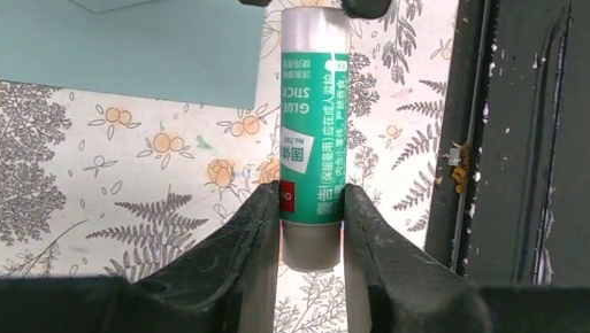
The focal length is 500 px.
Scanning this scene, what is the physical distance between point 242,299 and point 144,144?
27.5 cm

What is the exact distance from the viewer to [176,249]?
34.0 centimetres

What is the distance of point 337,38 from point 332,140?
0.03 m

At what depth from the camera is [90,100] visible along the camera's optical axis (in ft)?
1.08

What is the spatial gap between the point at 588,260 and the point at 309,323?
0.22 m

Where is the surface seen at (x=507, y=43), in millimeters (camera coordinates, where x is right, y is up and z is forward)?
(164, 95, 368)

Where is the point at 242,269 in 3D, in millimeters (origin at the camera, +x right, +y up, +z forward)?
(-9, -17, 86)

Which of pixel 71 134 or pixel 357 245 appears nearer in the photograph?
pixel 357 245

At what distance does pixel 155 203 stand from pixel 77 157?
0.191 ft

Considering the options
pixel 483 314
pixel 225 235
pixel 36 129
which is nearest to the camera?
pixel 483 314

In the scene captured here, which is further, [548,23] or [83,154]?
[548,23]

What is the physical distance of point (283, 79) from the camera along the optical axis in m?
0.13

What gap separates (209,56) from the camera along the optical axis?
0.34 metres

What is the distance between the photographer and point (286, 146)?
13.7cm

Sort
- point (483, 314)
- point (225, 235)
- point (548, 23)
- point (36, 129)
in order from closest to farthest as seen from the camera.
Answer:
point (483, 314), point (225, 235), point (36, 129), point (548, 23)

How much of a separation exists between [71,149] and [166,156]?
0.06 m

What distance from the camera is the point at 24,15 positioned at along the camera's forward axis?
320mm

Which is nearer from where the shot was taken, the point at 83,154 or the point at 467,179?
the point at 83,154

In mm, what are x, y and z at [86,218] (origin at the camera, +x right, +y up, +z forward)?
(-135, -34, 331)

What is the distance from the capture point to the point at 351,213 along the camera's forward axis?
118 millimetres

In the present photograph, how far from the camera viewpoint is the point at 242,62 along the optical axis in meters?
0.34

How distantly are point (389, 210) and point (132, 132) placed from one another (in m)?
0.19

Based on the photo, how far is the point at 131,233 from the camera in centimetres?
33.5
